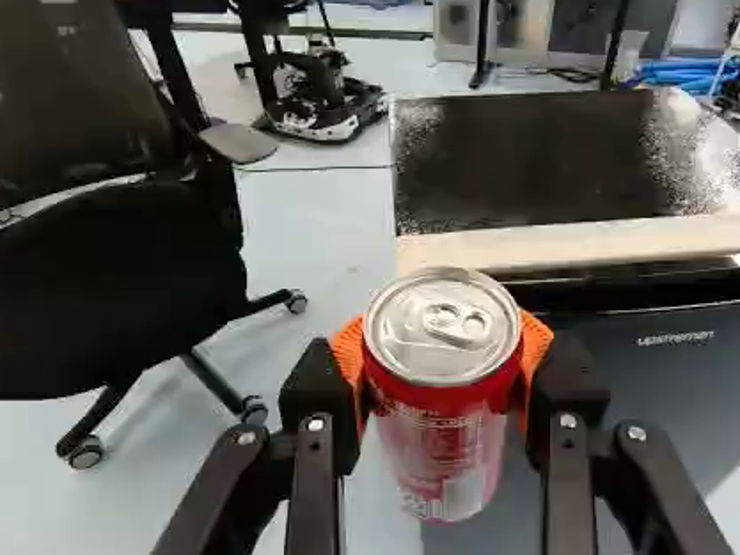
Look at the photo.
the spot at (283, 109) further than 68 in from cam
Yes.
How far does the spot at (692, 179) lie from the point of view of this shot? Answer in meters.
Depth: 0.399 m.
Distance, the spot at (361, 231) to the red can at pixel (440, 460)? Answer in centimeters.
159.2 cm or so.
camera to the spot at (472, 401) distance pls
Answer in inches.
About 5.3 in from the camera.
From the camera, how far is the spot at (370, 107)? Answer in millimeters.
Close to 2435 mm.
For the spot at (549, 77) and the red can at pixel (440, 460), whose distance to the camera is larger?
The spot at (549, 77) is farther.
